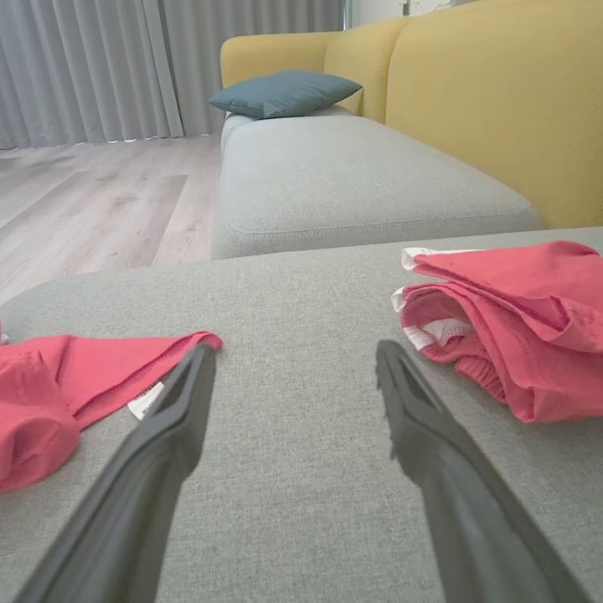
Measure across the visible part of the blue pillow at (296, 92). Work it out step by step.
Physical size ≈ 64.7 cm
Edge pixels: (210, 100), (360, 87)
Size in pixels = √((360 − 210)² + (100 − 87)²) = 151 px
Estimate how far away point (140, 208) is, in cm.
184.4
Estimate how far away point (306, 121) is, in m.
1.390
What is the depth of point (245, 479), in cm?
21.9
